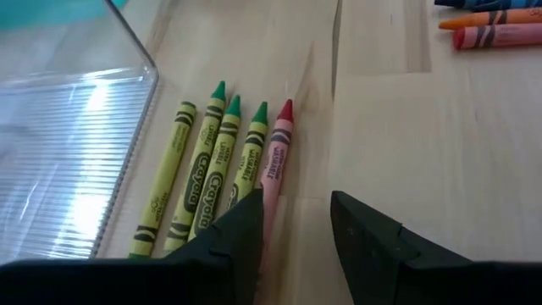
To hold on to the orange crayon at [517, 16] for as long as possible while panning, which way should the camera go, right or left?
Right

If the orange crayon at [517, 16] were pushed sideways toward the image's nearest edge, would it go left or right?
Right

